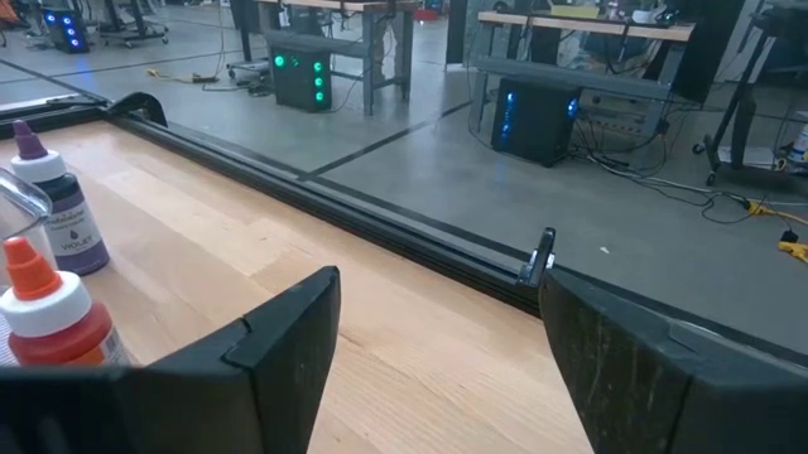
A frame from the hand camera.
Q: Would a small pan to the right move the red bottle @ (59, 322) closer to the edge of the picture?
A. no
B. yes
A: B
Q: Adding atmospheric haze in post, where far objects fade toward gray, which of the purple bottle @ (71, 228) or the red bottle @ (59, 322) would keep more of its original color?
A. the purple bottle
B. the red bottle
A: B
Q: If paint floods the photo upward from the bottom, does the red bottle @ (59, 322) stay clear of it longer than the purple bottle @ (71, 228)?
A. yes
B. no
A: B
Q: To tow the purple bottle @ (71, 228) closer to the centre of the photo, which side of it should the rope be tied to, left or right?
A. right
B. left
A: A
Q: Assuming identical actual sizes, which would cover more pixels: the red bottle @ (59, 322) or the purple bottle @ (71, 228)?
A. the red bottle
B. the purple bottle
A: A
